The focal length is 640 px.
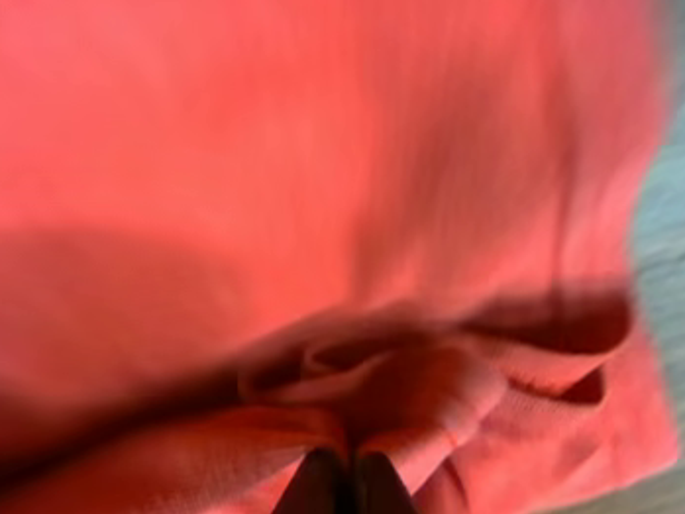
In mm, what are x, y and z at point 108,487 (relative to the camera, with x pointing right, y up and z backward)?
(-48, -47, -131)

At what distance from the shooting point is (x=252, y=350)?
129mm

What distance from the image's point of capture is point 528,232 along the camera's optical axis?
123 mm

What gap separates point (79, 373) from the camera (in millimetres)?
126

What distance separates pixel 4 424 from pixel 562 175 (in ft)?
0.393

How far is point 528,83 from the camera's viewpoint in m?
0.109

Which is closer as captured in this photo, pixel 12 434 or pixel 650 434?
pixel 12 434

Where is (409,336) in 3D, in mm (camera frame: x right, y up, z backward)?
(14, -16, -132)

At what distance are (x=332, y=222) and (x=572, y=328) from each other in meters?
0.060

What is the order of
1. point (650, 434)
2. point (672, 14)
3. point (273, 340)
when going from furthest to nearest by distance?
point (650, 434) > point (273, 340) > point (672, 14)

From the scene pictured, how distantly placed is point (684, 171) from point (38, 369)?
0.133 meters

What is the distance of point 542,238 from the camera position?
12.4cm

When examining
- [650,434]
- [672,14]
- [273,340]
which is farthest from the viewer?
[650,434]

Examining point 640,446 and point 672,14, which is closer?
point 672,14

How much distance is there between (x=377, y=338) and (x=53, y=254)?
2.50 inches

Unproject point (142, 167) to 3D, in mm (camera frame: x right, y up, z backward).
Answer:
(-34, 15, -107)

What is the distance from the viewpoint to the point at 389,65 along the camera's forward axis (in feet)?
0.346

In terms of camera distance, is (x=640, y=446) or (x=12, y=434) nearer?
(x=12, y=434)

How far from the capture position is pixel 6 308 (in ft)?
0.385

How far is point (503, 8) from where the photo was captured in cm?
10.3

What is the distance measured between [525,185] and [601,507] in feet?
0.361

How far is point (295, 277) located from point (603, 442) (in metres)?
0.087

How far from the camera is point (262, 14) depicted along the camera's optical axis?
98mm
